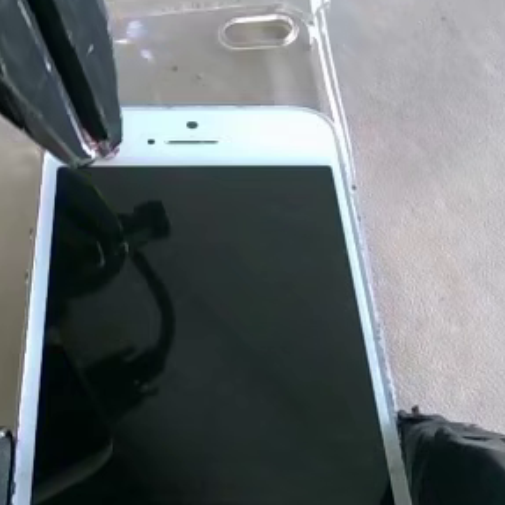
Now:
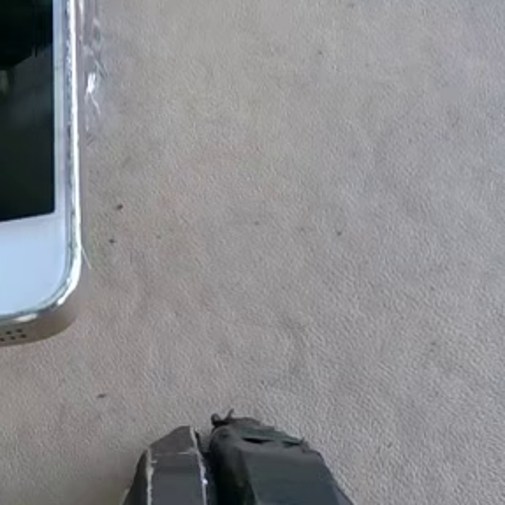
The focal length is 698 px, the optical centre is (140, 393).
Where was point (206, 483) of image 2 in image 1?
on the gripper
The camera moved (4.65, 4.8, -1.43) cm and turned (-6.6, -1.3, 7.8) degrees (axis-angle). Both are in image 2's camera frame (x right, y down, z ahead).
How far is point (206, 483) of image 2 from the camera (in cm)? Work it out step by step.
In image 1: it moves with the camera, so can't triangulate
Depth ≈ 7.5 cm
